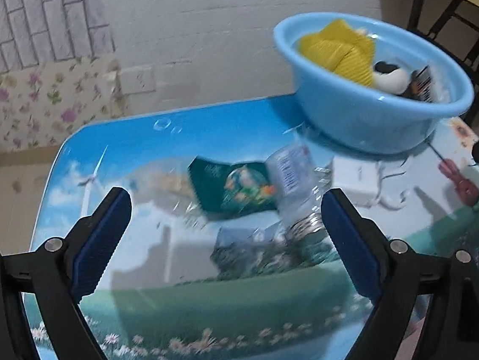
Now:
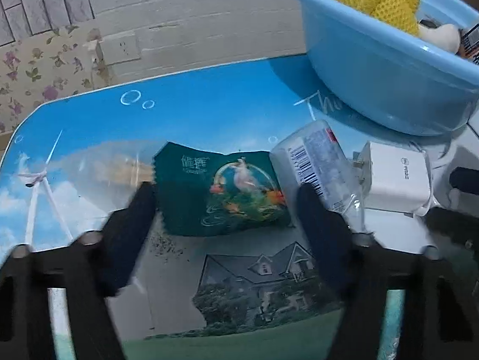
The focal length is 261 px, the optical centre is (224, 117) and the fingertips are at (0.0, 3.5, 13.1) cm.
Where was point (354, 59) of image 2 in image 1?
[323, 100]
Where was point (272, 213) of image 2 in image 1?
[265, 200]
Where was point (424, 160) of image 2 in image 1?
[377, 169]
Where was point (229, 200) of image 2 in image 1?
[237, 193]
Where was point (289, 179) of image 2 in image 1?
[277, 179]
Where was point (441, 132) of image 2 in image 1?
[398, 151]
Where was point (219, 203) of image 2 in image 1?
[230, 195]
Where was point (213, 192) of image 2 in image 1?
[226, 188]
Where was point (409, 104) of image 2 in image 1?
[369, 133]
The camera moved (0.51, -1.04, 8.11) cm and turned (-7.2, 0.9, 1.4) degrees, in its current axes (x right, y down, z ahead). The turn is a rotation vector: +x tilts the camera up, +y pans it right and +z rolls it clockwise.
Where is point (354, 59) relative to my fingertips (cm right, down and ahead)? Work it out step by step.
In image 1: (323, 100)
Lens distortion: too large to triangulate
Depth by eye: about 15.0 cm
Right of the camera: about 8.3 cm
Down from the camera: about -3.7 cm
Offset = (right, down, depth) - fingertips = (8.3, -3.7, 15.0) - (0.0, 3.5, 13.1) = (8.3, -7.2, 1.9) cm
Is that point where the fingertips would close? no
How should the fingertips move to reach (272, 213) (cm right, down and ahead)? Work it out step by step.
In image 1: (265, 200)
Lens distortion: small
Without the rotation = (265, 200) rotated by (7.2, -0.9, -1.4) degrees = (261, 164)
Parallax in y = 164 - 213 = -49 px
Pixels from centre = 164 - 117 = 47 px
Depth = (focal length * move down - pixels from centre * move ahead) / parallax = (261 * (-1.04) - 47 * 8.11) / (-49) = (-271.44 - 381.17) / (-49) = -652.61 / (-49) = 13.3 cm
Right of the camera: about 2.6 cm
Down from the camera: about 5.2 cm
Offset = (right, down, depth) - fingertips = (2.6, 5.2, 13.3) - (0.0, 3.5, 13.1) = (2.6, 1.7, 0.2) cm
Is that point where the fingertips would close? maybe
